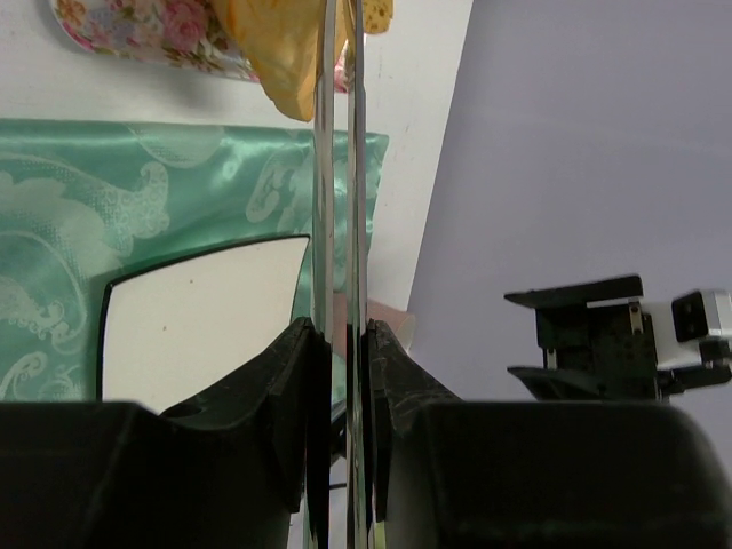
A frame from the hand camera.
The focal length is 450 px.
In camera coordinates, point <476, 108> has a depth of 0.790 m.
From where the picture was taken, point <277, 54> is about 0.205 m away.
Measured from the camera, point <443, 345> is 0.954 m away.
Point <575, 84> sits 0.715 m from the camera.
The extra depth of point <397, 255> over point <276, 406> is 0.662 m.
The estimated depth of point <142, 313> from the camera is 0.308 m.
